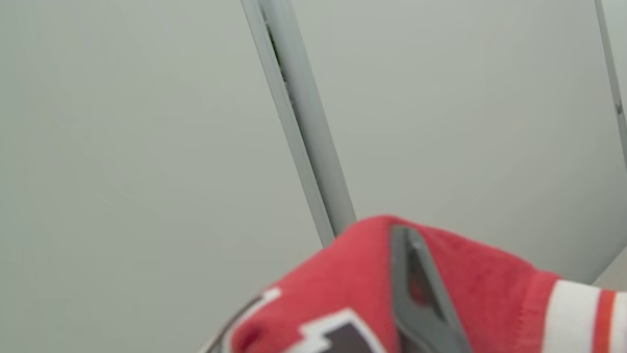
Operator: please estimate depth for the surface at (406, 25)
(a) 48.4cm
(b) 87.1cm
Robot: b
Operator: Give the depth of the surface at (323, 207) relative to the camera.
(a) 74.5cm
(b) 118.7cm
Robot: a
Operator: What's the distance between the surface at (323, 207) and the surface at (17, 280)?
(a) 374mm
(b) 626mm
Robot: a
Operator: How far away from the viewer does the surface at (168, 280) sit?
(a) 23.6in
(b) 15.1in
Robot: a
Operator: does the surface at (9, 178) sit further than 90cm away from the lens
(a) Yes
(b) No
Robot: b
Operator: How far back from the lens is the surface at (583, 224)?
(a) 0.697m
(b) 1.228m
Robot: b
